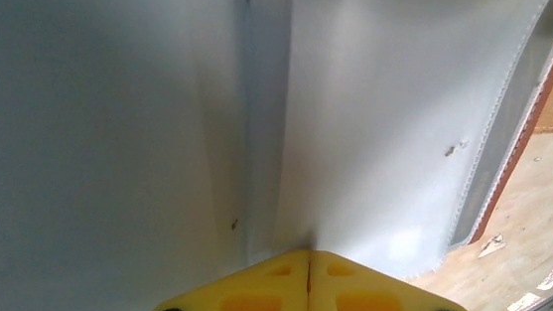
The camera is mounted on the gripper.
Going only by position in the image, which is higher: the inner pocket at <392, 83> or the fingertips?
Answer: the inner pocket at <392, 83>
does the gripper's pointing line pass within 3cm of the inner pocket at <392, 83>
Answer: nope
